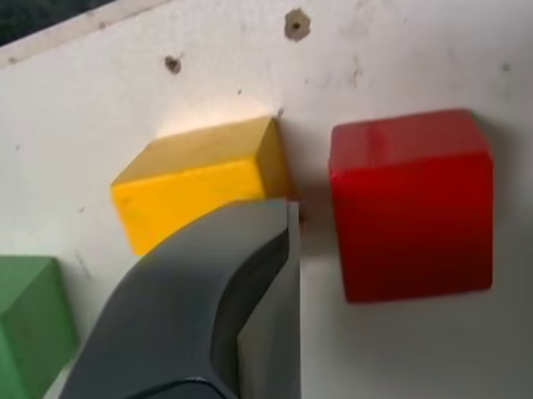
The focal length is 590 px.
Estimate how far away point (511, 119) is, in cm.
17.5
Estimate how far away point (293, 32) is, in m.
0.17
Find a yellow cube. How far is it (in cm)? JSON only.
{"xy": [186, 174], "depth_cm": 15.4}
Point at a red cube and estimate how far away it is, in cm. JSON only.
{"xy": [410, 177], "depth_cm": 14.7}
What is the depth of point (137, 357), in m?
0.08
